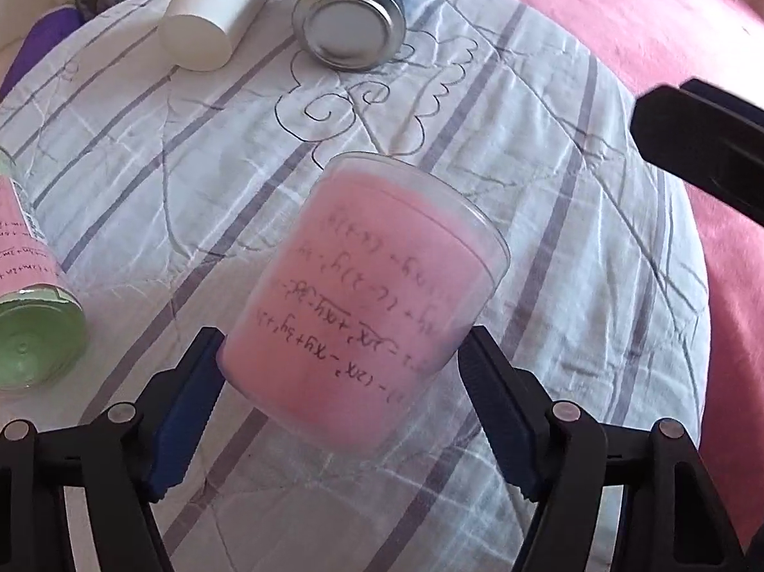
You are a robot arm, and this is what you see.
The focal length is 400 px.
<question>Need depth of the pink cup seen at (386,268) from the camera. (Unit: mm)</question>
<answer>92 millimeters.</answer>
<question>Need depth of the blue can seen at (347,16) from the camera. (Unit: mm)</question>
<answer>195 millimeters.</answer>
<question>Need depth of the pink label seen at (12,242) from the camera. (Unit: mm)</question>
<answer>122 millimeters.</answer>
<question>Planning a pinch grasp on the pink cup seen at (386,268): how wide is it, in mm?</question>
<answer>54 millimeters.</answer>
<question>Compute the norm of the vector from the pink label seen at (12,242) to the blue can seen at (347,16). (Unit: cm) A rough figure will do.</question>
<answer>20 centimeters.</answer>
